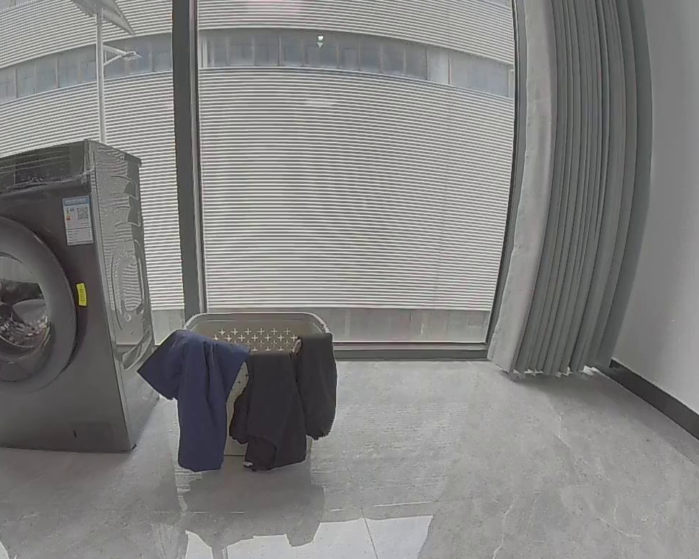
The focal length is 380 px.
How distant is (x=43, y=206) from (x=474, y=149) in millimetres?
1701

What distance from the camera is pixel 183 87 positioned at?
128.2 centimetres

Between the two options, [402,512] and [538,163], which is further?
[538,163]

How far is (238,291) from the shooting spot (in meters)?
1.619

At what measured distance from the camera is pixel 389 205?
172.2cm

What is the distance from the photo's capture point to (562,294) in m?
1.648

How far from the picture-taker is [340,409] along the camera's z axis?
1.247m

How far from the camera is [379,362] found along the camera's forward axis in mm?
1711

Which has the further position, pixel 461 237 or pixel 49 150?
pixel 461 237

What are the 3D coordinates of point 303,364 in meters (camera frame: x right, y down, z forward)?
(-0.105, 0.196, 0.871)

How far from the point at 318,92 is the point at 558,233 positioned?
1130 mm

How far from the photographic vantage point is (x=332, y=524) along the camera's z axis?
2.376 feet

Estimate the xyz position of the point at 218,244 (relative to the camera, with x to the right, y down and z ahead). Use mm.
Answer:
(-542, -165, 1561)

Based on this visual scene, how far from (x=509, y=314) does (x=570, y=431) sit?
22.83 inches

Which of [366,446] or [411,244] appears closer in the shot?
[366,446]

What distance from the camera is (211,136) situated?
4.847 ft

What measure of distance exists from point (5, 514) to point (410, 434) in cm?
118.5

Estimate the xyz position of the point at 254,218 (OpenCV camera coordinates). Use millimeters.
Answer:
(-388, -264, 1582)

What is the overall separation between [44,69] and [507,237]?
2184 mm

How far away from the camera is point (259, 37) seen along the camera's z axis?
4.758ft

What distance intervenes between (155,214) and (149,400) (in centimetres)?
78.7

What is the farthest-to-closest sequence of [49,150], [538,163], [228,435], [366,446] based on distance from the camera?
1. [538,163]
2. [366,446]
3. [228,435]
4. [49,150]

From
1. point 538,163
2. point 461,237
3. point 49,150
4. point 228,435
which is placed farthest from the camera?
point 461,237
